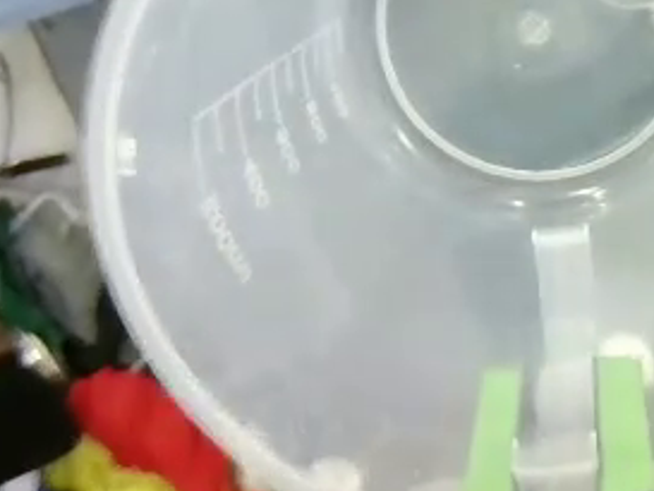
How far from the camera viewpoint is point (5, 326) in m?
1.763

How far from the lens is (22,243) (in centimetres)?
171.8

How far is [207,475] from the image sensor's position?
1.619 meters

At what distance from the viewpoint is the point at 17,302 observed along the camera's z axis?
1.712 m

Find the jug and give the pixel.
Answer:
(518, 106)

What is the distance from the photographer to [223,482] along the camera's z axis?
1.626m

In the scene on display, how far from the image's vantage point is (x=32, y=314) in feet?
5.634
